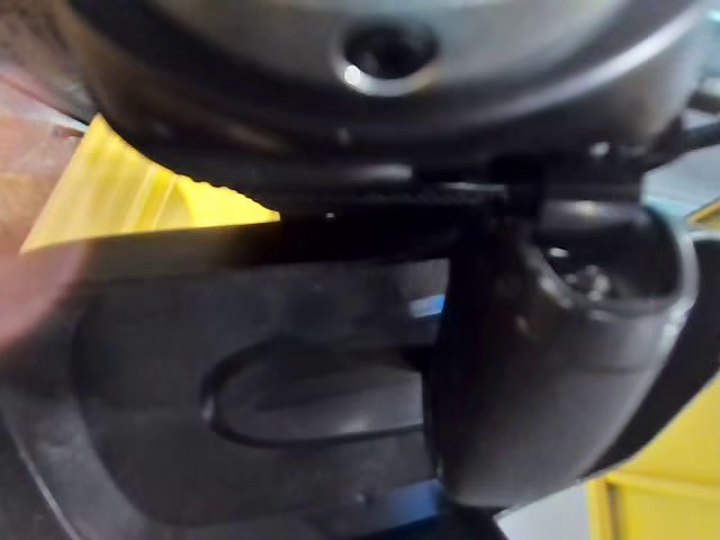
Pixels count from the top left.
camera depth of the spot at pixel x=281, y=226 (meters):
0.08
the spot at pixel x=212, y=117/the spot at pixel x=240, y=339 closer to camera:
spot at pixel x=212, y=117
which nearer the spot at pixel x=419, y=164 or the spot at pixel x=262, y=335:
spot at pixel x=419, y=164
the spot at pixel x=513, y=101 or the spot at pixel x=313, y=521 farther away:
spot at pixel x=313, y=521
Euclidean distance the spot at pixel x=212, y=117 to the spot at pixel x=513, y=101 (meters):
0.04
